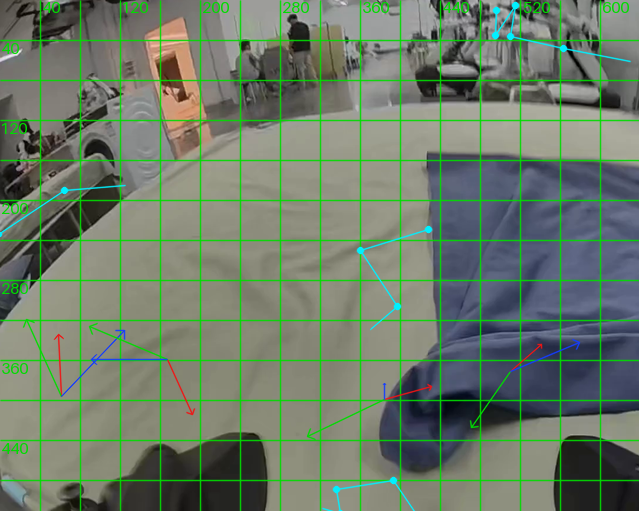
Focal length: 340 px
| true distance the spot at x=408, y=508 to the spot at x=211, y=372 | 17.3 centimeters |
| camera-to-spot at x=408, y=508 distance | 13.0 centimeters |
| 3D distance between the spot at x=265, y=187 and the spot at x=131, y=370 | 35.8 centimeters |
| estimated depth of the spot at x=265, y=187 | 54.9 centimeters |
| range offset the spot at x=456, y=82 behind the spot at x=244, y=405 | 302.3 centimeters |
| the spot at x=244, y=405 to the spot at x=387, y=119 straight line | 77.5 centimeters |
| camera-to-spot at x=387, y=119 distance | 80.7 centimeters |
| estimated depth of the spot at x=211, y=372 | 24.4 centimeters |
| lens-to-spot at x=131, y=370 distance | 27.0 centimeters |
